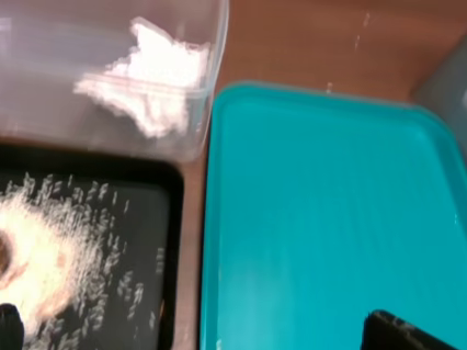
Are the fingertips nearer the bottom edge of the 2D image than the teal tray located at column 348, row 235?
yes

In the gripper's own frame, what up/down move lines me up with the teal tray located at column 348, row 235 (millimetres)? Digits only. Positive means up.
-122

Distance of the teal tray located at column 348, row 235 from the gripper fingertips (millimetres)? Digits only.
313

